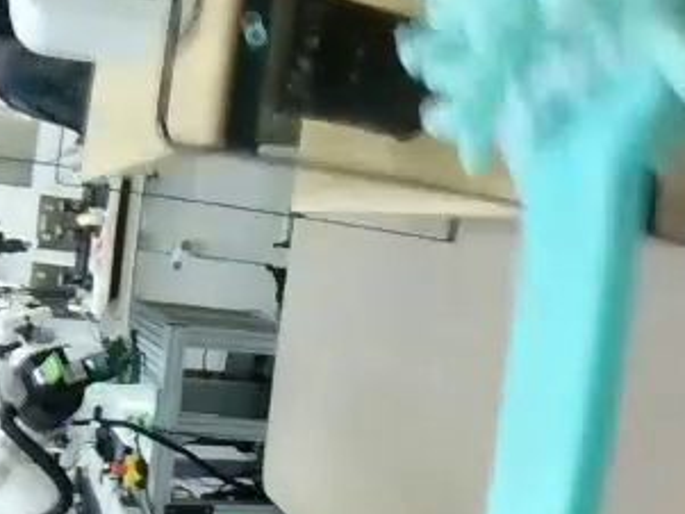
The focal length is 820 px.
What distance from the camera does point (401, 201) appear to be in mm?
530

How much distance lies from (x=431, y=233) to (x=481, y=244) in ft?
0.278

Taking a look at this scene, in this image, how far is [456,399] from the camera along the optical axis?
726 millimetres

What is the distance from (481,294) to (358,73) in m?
0.293

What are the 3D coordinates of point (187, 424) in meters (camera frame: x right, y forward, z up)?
(-0.466, 2.405, -0.499)

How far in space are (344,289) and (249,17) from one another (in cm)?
70.3

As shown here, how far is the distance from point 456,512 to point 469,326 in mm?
167

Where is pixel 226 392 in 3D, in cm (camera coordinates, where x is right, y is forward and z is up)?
(-41.6, 289.5, -48.1)

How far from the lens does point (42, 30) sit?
0.992 ft

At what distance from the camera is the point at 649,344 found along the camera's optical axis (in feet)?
1.717

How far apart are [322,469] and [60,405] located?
0.325 m

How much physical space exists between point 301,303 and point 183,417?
1.503 m

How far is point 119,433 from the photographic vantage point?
2.455m

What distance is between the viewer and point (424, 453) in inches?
29.94

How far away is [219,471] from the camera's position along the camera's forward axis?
8.937 feet

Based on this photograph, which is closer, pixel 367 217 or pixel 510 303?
pixel 510 303

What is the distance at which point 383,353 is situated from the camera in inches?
33.72

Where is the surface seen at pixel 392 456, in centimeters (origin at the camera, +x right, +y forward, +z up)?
(5.1, 81.2, -20.0)

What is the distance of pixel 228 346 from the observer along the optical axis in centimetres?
239.5
